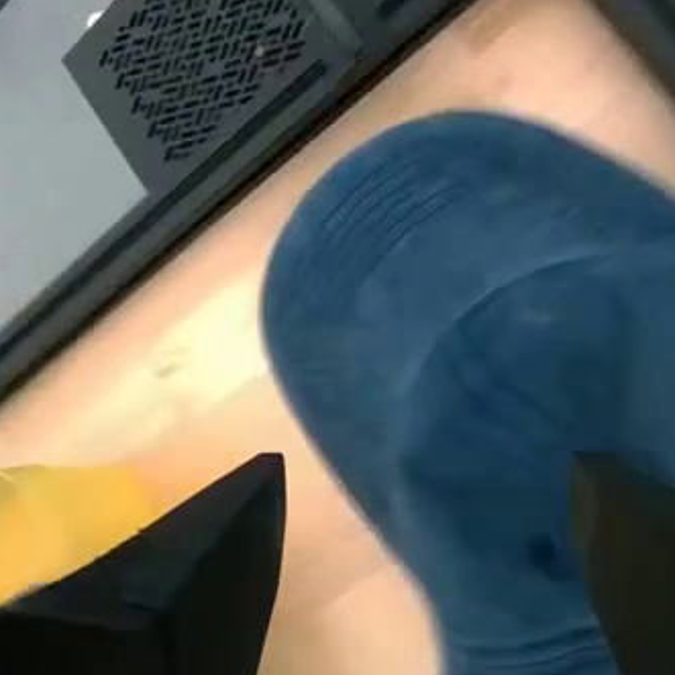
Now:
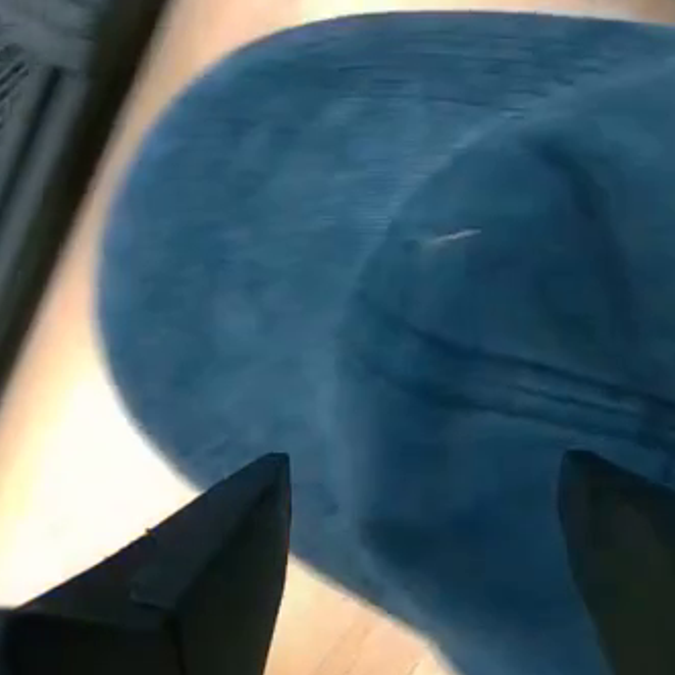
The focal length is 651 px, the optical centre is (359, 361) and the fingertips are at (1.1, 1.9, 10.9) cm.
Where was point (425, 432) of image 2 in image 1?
[464, 423]
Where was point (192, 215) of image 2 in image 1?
[377, 213]
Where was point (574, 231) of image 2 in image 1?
[607, 342]
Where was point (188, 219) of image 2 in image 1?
[373, 214]
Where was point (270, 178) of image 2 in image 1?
[435, 218]
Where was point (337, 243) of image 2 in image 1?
[462, 282]
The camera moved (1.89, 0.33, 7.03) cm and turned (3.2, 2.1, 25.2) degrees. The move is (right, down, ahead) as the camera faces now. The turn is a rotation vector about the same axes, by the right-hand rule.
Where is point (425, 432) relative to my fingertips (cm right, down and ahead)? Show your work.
In image 1: (464, 423)
Lens distortion: small
Corrected for the turn = (464, 423) rotated by (-3.2, -2.1, -25.2) degrees = (465, 413)
Shift in x = 465 − 425 = 40 px
Pixels from centre = 465 − 359 = 106 px
Depth = (focal length × move right − pixels from centre × move ahead) / shift = (651 × 1.89 − 106 × 7.03) / 40 = (1230.39 − 745.18) / 40 = 485.21 / 40 = 12.1 cm
Right of the camera = (x − centre x) × depth / focal length = (425 − 359) × 12.1 / 651 = 1.2 cm
Down from the camera = (y − centre y) × depth / focal length = (432 − 361) × 12.1 / 651 = 1.3 cm
Offset = (right, down, depth) − fingertips = (1.2, 1.3, 12.1) − (1.1, 1.9, 10.9) = (0.1, -0.6, 1.2) cm
If I closed now, would that point be between the fingertips? maybe
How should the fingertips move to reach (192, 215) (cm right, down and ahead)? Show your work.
In image 1: (377, 213)
Lens distortion: small
Corrected for the turn = (377, 213) rotated by (-3.2, -2.1, -25.2) degrees = (298, 261)
Shift in x = 298 − 192 = 106 px
Pixels from centre = 298 − 359 = -61 px
Depth = (focal length × move right − pixels from centre × move ahead) / shift = (651 × 1.89 − (-61) × 7.03) / 106 = (1230.39 − (-428.83)) / 106 = 1659.22 / 106 = 15.7 cm
Right of the camera = (x − centre x) × depth / focal length = (192 − 359) × 15.7 / 651 = -4.0 cm
Down from the camera = (y − centre y) × depth / focal length = (215 − 361) × 15.7 / 651 = -3.5 cm
Offset = (right, down, depth) − fingertips = (-4.0, -3.5, 15.7) − (1.1, 1.9, 10.9) = (-5.1, -5.4, 4.8) cm
If I closed now, would that point be between the fingertips? no
